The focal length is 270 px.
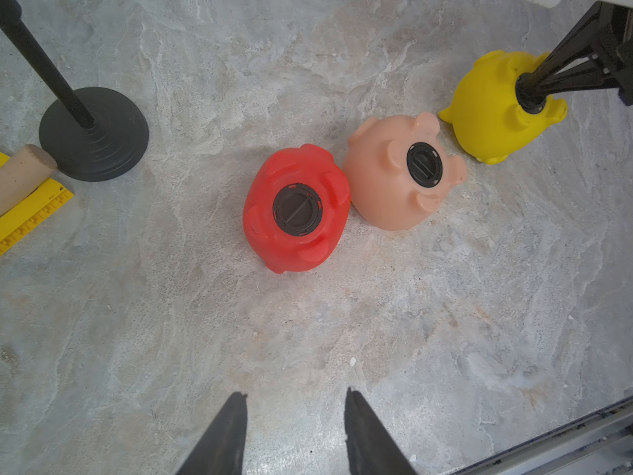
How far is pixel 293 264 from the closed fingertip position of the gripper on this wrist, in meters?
0.159

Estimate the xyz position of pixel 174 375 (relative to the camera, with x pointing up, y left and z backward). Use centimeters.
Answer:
(-12.9, 14.3, -25.1)

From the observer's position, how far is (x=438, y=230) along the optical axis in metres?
0.361

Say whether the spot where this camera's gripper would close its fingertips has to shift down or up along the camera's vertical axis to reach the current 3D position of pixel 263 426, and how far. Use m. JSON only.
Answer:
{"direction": "down", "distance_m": 0.124}

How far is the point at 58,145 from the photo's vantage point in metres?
0.273

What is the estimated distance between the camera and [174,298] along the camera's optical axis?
271 mm

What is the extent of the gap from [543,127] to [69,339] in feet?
1.914

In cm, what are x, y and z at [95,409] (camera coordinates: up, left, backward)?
(-15.2, 21.0, -22.9)

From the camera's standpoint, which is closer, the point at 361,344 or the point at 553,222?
the point at 361,344

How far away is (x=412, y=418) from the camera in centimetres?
28.8

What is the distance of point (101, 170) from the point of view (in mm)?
280

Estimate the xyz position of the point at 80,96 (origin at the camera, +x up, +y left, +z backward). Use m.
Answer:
(0.151, 0.270, -0.290)

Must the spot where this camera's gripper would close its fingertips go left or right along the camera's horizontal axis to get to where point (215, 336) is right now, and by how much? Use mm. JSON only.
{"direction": "left", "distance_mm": 101}

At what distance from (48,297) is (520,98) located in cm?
57.0

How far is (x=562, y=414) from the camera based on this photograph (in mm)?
326

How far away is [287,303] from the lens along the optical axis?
0.294m

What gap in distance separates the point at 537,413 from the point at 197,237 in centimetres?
43.7

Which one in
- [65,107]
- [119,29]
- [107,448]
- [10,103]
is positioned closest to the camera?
[107,448]

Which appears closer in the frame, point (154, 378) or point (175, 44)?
point (154, 378)

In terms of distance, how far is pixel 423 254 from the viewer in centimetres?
34.6

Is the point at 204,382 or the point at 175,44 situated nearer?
the point at 204,382

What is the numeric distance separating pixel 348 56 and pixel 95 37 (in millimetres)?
346

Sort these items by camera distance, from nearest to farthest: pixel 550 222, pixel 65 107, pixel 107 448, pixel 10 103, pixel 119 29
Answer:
1. pixel 107 448
2. pixel 65 107
3. pixel 10 103
4. pixel 119 29
5. pixel 550 222

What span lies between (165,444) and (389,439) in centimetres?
26.8

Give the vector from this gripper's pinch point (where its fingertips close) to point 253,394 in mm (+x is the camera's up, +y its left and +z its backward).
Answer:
(-96, 58, -169)

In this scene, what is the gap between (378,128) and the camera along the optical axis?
284 millimetres
